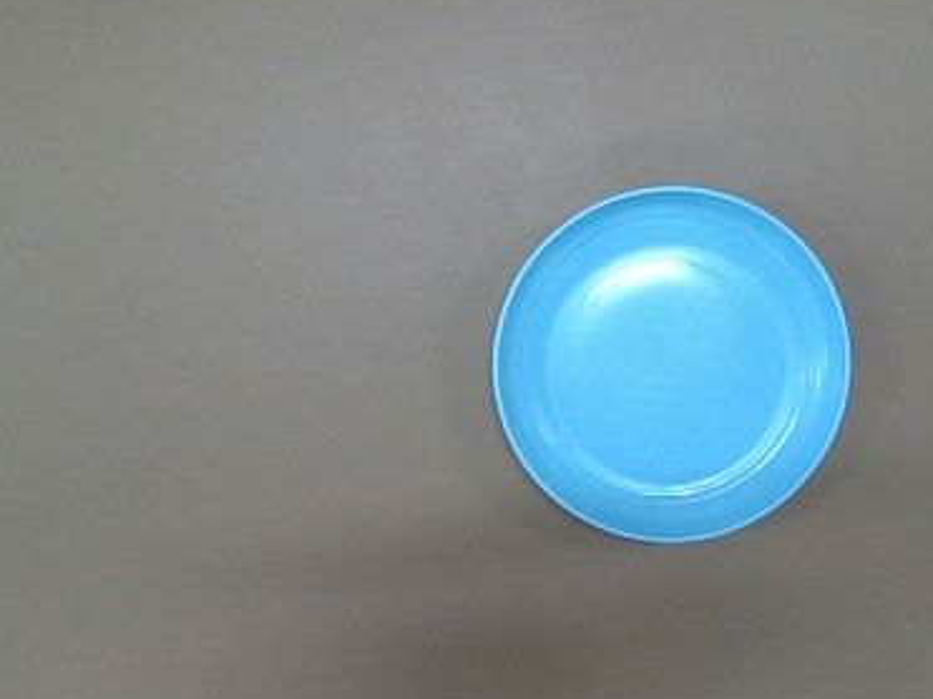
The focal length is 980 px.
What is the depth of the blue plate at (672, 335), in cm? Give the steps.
Actual size ~ 19.7 cm
Edge pixels: (671, 187), (671, 541)
Size in the image = 541 - 187 = 354 px
Distance = focal length * actual size / size in the image = 980 * 19.7 / 354 = 54.5 cm
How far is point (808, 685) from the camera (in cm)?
57.4
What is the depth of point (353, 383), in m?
0.565
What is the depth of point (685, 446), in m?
0.557
